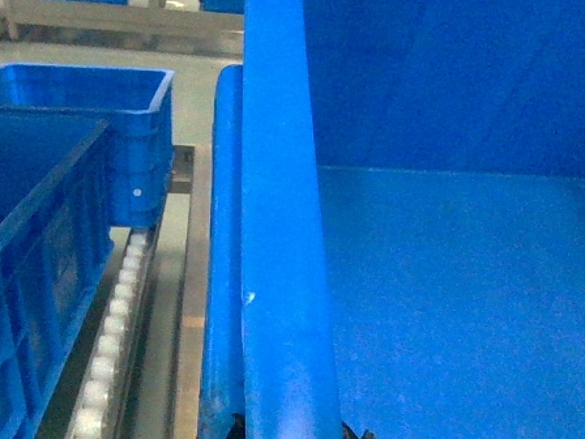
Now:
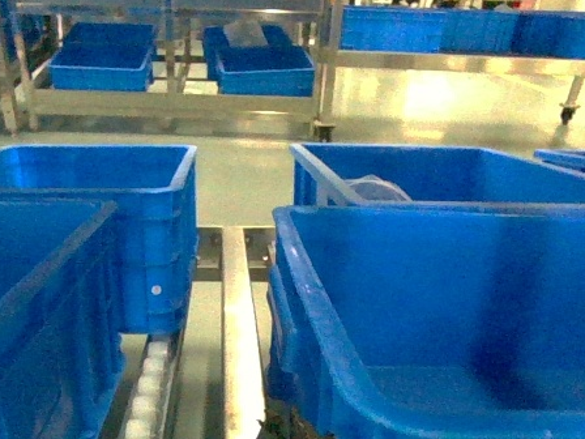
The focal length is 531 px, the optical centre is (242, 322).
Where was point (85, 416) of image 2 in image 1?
[87, 276]
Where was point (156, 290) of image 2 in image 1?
[137, 193]
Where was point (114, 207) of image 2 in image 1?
[105, 124]
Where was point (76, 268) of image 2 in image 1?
[81, 167]
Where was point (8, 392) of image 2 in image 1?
[47, 239]
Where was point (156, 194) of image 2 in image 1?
[137, 114]
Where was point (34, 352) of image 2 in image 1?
[59, 219]
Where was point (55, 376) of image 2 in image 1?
[69, 240]
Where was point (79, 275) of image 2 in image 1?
[83, 172]
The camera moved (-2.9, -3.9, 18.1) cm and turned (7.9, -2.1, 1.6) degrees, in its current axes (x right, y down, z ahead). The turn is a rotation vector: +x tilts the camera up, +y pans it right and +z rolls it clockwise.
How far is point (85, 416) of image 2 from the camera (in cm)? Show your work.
In image 1: (87, 276)
Lens distortion: small
Without the rotation = (87, 276) rotated by (-7.9, 2.1, -1.6) degrees = (108, 353)
Parallax in y = 353 - 416 = -63 px
Pixels from centre = 353 - 322 = 31 px
Depth = (focal length * move down - pixels from centre * move ahead) / parallax = (531 * (-3.9) - 31 * 18.1) / (-63) = (-2070.9 - 561.1) / (-63) = -2632 / (-63) = 41.8 cm
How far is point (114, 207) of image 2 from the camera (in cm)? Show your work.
In image 1: (105, 124)
Lens distortion: small
Without the rotation = (105, 124) rotated by (-7.9, 2.1, -1.6) degrees = (126, 208)
Parallax in x = 126 - 114 = 12 px
Pixels from centre = 126 - 242 = -116 px
Depth = (focal length * move right - pixels from centre * move ahead) / parallax = (531 * (-2.9) - (-116) * 18.1) / 12 = (-1539.9 - (-2099.6)) / 12 = 559.7 / 12 = 46.6 cm
